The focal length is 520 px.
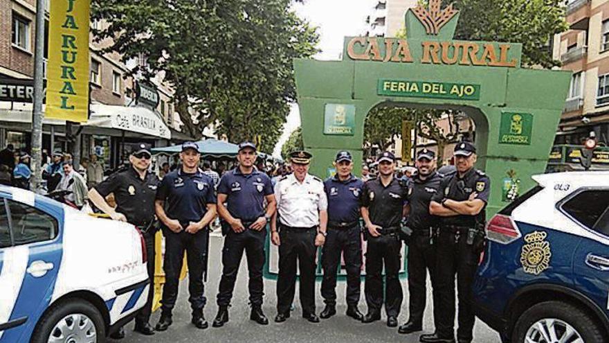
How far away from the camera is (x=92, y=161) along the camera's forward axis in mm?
15008

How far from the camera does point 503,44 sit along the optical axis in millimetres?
10898

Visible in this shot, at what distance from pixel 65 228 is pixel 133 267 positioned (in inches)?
29.7

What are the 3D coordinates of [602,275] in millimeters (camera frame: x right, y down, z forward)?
(2045, 712, 3539)

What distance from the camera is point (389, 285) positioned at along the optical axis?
5.68m

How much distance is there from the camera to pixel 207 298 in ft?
21.5

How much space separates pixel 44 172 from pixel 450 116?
2265 cm

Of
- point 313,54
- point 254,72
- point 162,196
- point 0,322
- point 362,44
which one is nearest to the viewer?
point 0,322

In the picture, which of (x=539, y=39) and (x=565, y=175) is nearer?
(x=565, y=175)

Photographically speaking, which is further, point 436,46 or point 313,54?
point 313,54

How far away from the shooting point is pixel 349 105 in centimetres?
1069

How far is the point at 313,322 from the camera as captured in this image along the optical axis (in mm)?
5637

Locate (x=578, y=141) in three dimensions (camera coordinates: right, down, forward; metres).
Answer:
(14.86, -1.61, 27.92)

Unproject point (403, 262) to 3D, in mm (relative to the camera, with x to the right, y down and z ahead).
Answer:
(1310, 1204, 6848)

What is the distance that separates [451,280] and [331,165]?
231 inches

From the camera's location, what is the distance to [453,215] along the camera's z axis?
4.78m

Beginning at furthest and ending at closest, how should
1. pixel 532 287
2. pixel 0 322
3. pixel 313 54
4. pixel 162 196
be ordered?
pixel 313 54 > pixel 162 196 > pixel 532 287 > pixel 0 322

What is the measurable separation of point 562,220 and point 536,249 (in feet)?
0.94

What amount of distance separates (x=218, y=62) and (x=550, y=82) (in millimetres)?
10085

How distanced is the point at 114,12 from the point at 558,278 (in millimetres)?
15752

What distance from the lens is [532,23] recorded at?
22.4 meters

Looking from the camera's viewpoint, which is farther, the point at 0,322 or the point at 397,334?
the point at 397,334

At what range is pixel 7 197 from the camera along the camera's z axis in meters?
3.61
